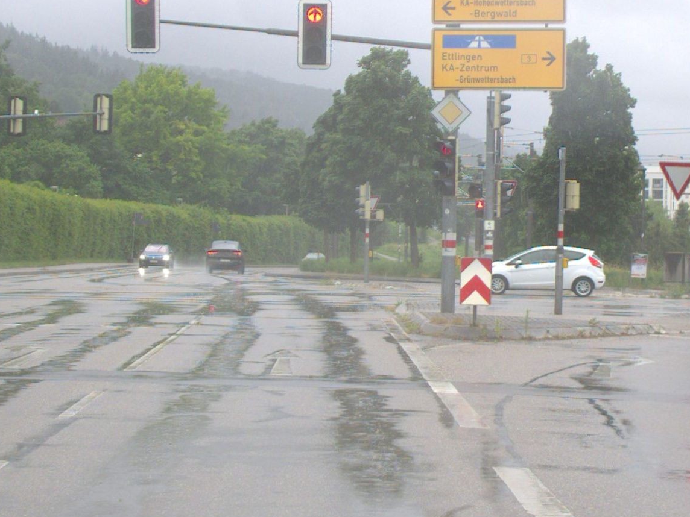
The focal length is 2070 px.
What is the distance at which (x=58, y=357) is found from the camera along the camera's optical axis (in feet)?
80.2

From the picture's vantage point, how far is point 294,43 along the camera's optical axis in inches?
1578

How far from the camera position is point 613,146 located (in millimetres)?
78252

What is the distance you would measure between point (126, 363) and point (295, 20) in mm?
17676

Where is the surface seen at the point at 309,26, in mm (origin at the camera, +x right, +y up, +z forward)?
(-700, 4470, 40124)

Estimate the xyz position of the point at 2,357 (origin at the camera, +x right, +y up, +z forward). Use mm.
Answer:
(-3966, -1144, 23965)

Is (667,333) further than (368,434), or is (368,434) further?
(667,333)

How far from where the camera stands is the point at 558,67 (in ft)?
131

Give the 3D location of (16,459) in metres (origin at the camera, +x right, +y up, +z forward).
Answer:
(-2.23, -1.36, 14.02)

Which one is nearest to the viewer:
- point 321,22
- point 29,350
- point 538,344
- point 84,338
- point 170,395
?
point 170,395

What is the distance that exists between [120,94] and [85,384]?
49640 mm

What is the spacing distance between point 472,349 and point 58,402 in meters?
10.9

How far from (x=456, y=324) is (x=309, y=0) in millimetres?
9645

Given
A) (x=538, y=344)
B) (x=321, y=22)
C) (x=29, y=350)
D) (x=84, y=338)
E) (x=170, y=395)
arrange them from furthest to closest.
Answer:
(x=321, y=22) > (x=538, y=344) > (x=84, y=338) > (x=29, y=350) > (x=170, y=395)

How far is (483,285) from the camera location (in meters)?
32.9

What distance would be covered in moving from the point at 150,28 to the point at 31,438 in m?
25.4

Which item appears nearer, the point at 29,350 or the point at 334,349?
the point at 29,350

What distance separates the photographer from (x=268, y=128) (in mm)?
40144

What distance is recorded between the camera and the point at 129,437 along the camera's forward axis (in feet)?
50.8

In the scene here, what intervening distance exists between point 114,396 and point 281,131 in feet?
70.9

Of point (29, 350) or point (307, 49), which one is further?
point (307, 49)

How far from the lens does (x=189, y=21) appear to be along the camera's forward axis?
40258mm

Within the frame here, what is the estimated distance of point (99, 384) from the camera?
67.9ft
